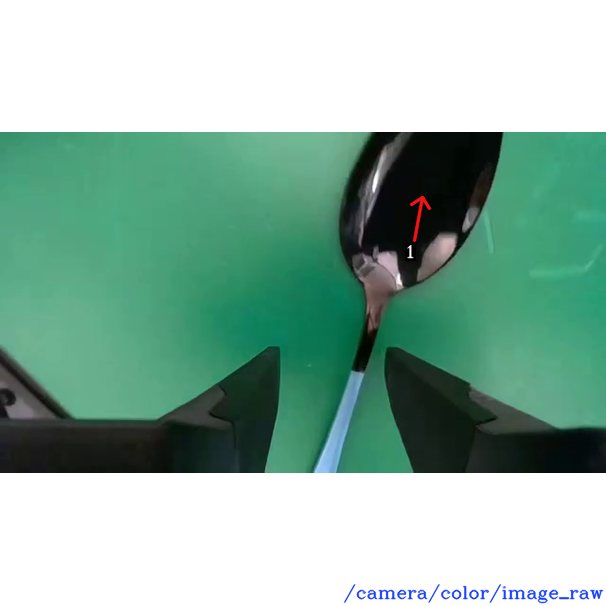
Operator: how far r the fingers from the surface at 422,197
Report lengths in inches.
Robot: 2.3 inches
